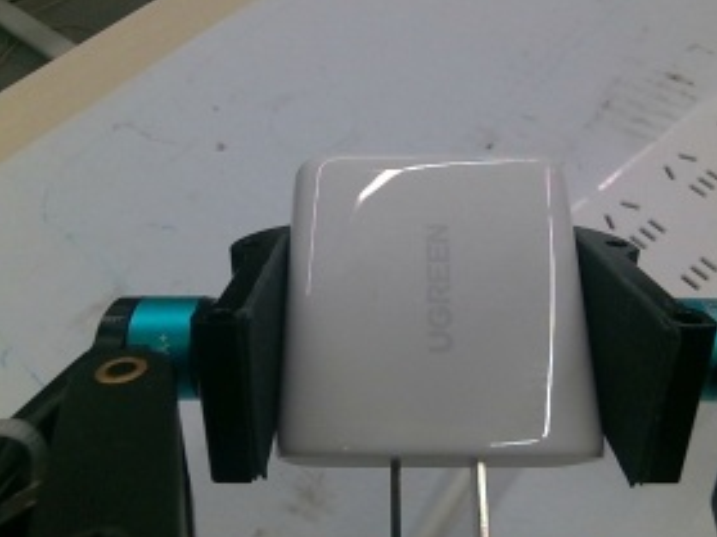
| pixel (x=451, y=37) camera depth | 35.4 cm |
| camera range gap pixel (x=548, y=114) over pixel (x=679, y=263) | 9.0 cm |
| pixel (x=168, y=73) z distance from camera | 35.8 cm |
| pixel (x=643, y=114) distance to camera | 30.6 cm |
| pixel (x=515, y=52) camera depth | 34.1 cm |
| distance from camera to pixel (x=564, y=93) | 31.9 cm |
